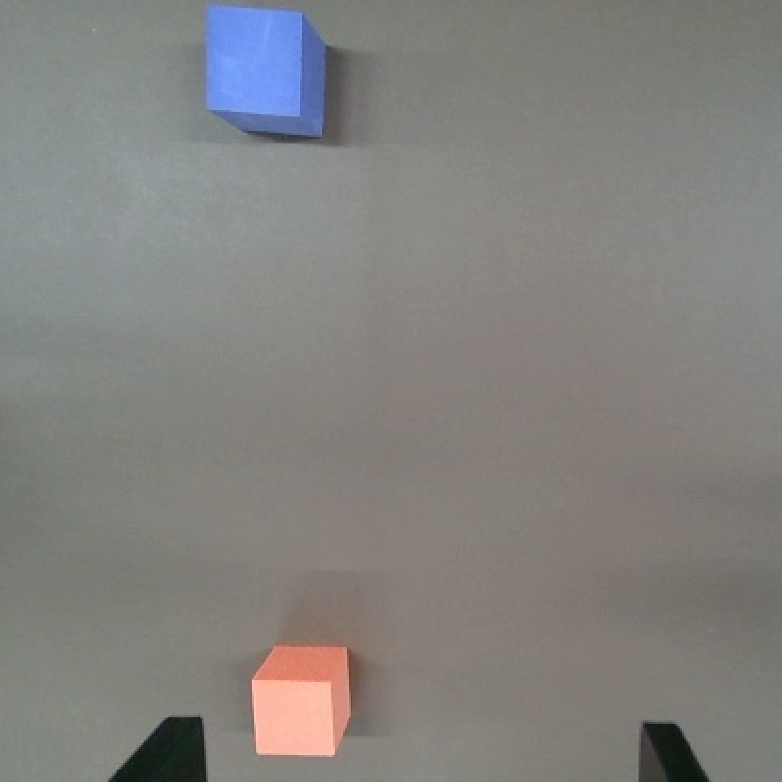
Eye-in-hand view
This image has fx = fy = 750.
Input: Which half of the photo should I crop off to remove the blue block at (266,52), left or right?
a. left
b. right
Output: a.
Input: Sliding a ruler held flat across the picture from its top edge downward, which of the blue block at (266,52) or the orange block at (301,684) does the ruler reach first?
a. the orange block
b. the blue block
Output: b.
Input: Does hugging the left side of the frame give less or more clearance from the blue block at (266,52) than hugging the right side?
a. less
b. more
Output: a.
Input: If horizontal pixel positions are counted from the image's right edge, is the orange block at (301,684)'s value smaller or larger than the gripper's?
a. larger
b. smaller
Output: a.
